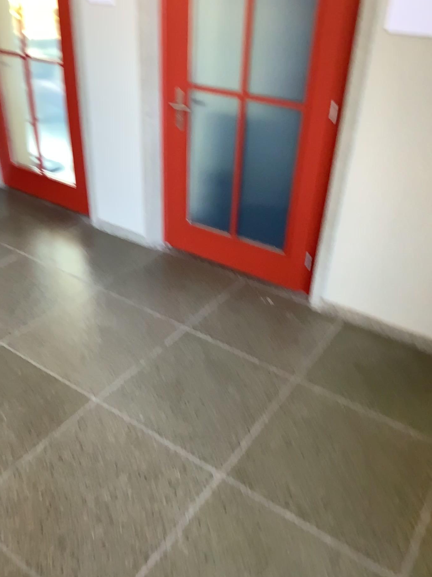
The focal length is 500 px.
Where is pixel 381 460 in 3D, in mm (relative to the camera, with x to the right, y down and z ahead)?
(688, 718, 2107)

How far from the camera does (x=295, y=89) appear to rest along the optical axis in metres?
3.58

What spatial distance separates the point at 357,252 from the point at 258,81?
5.93 feet

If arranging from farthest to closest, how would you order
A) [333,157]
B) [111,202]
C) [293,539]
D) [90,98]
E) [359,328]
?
[111,202], [90,98], [359,328], [333,157], [293,539]

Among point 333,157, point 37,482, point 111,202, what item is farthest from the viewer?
point 111,202

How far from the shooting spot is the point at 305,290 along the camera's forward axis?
3.09m

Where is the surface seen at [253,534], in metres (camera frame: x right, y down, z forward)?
(0.13, 0.87, 1.81)

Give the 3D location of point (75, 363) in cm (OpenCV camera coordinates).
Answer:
(-70, 38, 252)

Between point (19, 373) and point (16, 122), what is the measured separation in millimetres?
2525

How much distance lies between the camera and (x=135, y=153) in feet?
11.0

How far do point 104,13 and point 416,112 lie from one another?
6.27 ft

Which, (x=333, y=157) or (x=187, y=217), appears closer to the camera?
(x=333, y=157)

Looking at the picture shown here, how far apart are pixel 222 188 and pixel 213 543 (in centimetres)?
239

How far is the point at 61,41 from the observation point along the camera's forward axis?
3178 mm

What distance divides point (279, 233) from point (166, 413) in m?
1.34

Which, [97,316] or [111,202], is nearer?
[97,316]

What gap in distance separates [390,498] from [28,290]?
2258 millimetres

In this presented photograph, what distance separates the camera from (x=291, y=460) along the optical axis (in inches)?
82.1

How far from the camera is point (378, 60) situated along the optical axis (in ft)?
7.42

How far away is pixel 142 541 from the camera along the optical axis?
1.78m

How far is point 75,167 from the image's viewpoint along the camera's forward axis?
3.65 metres

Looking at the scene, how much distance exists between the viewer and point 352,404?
7.76ft

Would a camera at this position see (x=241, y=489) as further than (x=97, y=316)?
No
